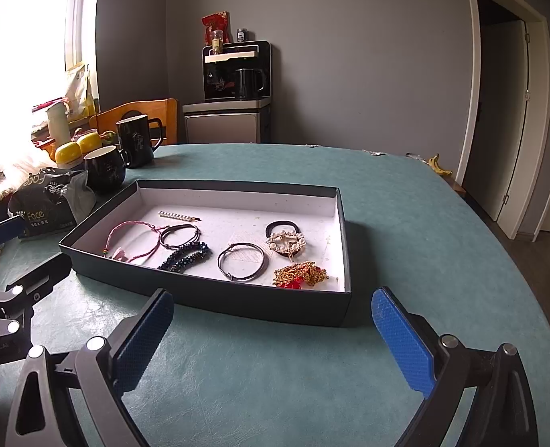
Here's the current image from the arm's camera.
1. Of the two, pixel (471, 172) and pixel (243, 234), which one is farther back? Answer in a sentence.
Pixel (471, 172) is more distant.
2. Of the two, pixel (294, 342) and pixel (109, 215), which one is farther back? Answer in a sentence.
Pixel (109, 215) is more distant.
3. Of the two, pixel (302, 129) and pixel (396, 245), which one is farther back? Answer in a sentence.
Pixel (302, 129) is more distant.
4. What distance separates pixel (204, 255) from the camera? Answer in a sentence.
It's about 0.242 m away.
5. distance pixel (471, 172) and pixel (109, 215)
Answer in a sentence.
My estimate is 2.378 m.
